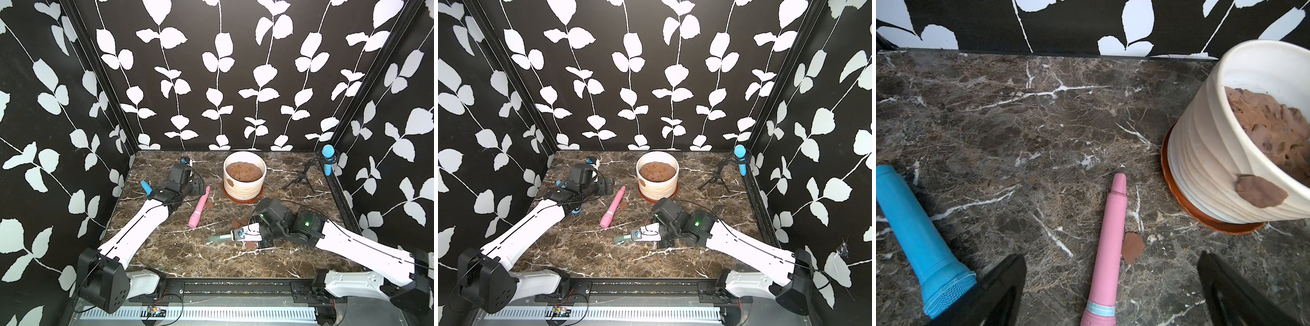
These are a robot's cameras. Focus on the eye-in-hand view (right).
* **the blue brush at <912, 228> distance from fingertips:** 0.285 metres
